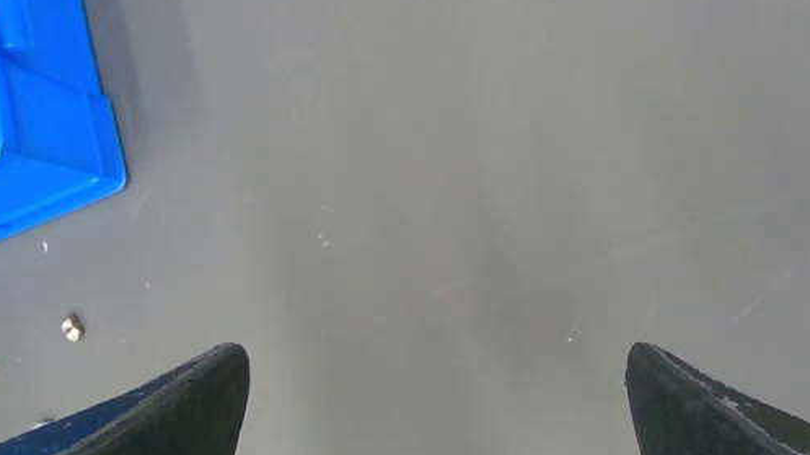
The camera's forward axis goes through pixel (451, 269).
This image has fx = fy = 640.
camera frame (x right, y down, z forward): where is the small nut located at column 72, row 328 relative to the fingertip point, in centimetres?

(-21.4, 1.4, 21.5)

